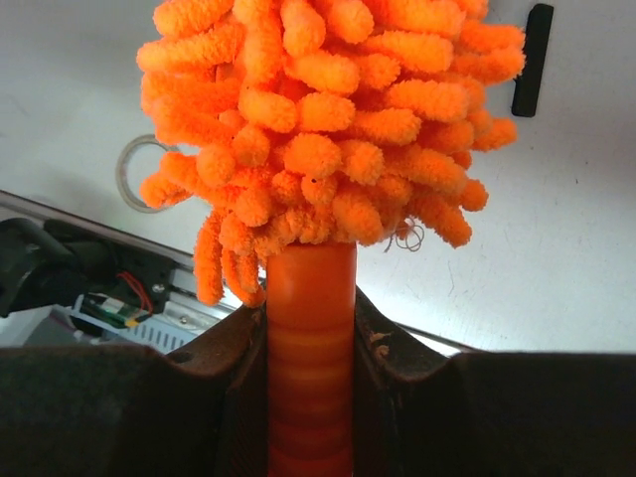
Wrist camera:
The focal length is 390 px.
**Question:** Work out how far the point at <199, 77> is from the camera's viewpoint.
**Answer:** 3.7 in

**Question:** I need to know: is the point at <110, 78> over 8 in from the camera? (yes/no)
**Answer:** yes

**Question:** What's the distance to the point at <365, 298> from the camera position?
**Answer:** 5.2 in

